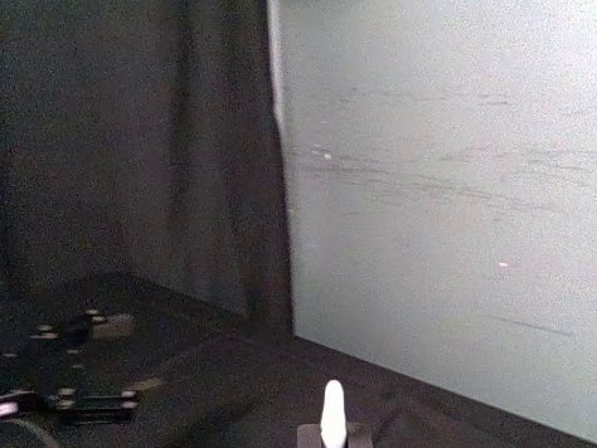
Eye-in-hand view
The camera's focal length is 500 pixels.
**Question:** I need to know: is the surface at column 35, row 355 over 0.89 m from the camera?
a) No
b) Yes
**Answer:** a

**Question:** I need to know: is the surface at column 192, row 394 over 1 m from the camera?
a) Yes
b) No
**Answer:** b

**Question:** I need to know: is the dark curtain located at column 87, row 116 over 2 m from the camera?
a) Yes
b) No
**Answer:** b

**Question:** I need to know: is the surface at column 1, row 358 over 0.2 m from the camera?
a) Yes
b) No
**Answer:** a

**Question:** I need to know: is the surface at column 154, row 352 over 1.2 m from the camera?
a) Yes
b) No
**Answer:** b

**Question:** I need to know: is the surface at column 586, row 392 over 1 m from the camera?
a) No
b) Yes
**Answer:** a

